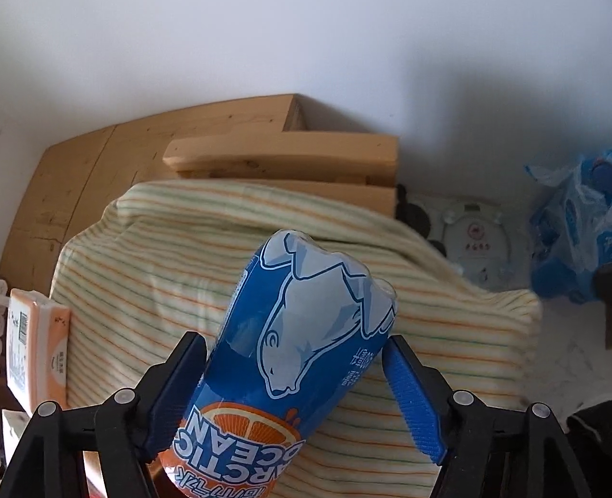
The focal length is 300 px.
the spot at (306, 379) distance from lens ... 9.5 cm
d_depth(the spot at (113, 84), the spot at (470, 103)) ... 9.6 cm
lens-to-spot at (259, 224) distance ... 20.0 cm
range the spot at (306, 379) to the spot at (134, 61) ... 85.1 cm
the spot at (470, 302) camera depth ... 16.1 cm
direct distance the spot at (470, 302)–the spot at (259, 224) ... 14.9 cm
